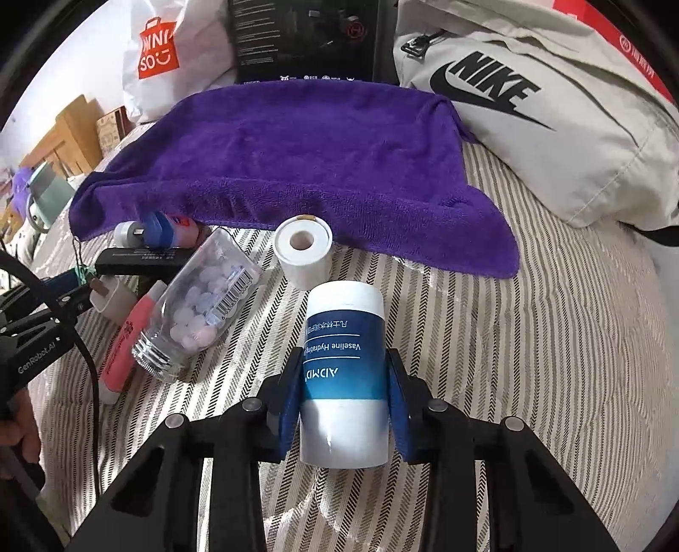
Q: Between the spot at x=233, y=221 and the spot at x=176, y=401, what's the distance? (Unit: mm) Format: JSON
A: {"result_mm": 118}
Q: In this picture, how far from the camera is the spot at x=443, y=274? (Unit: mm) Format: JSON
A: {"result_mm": 148}
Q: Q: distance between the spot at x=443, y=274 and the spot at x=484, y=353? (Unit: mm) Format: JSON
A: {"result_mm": 53}
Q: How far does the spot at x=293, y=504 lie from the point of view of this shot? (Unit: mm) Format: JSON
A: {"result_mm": 89}
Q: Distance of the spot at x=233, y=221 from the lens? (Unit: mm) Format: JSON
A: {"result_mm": 160}
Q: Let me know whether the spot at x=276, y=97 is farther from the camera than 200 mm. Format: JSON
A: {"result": true}
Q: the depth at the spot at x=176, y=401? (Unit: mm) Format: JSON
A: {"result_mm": 110}
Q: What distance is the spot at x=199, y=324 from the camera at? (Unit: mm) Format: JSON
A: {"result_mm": 118}
